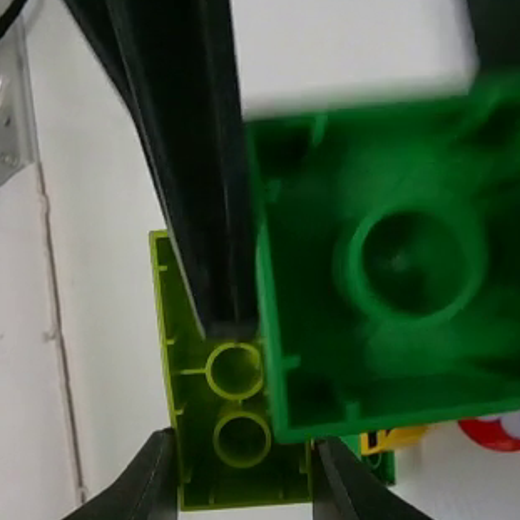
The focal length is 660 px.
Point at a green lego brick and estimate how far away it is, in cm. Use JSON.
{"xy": [423, 256], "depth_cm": 6.9}
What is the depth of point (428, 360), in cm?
7.1
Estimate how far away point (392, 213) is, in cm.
6.7
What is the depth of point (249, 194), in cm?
6.1
